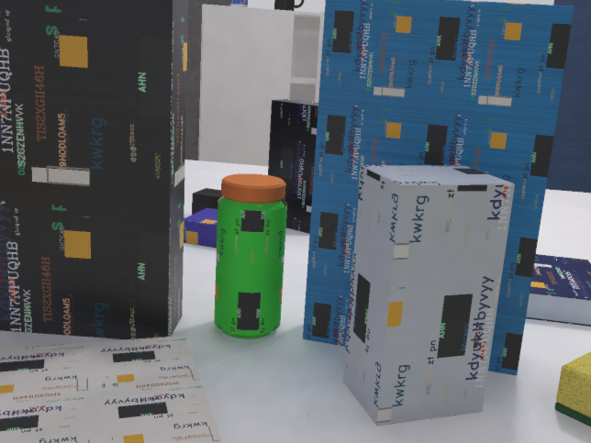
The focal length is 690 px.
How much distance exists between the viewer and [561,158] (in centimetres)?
186.7

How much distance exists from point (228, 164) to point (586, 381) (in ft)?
3.293

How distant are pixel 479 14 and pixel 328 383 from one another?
0.304 meters

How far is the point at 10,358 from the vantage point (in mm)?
517

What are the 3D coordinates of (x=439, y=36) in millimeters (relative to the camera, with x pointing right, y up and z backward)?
(110, 141, -520)

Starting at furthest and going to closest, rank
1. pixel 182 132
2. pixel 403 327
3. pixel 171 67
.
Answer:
pixel 182 132, pixel 171 67, pixel 403 327

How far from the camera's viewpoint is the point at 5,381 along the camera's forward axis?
1.588 ft

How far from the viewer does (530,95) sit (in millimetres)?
512

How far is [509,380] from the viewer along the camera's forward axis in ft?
1.831

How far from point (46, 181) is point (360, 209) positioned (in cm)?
25.6

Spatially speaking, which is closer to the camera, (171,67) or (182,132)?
(171,67)

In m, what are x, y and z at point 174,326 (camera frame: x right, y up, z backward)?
(-0.107, -0.094, -0.615)

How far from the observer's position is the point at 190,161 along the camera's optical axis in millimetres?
1407

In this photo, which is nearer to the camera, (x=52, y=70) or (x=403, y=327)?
(x=403, y=327)

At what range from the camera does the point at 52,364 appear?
51.1 cm

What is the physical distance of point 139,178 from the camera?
555 millimetres

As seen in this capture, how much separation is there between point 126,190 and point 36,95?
10.0 centimetres
